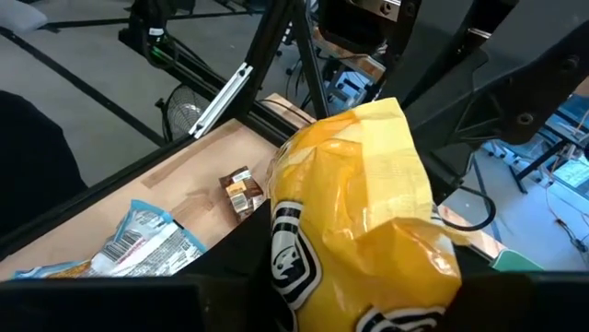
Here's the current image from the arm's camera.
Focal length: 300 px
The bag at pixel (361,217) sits 0.06 m from the camera.
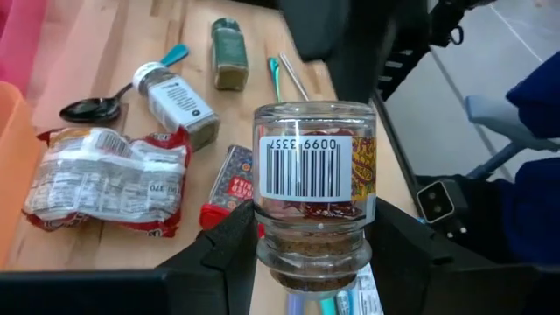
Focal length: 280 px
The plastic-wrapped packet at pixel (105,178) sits 0.23 m from the camera.
